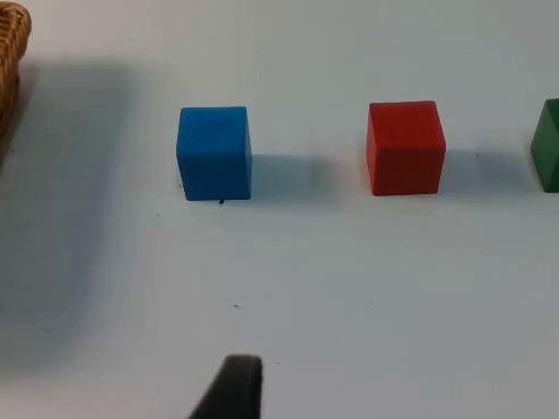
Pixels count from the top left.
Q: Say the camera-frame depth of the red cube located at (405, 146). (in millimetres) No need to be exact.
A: It's about 492 mm away.
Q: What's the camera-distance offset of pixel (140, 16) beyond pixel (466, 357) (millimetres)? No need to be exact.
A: Depth difference is 265 mm.
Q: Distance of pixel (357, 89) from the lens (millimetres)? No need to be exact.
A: About 608 mm.
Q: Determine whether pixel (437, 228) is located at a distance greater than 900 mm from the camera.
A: no
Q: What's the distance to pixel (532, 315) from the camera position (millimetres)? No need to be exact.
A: Depth: 450 mm.
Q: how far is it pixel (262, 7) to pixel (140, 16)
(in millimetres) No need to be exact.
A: I'd say 121 mm.
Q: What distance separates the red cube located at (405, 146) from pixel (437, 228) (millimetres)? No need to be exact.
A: roughly 64 mm
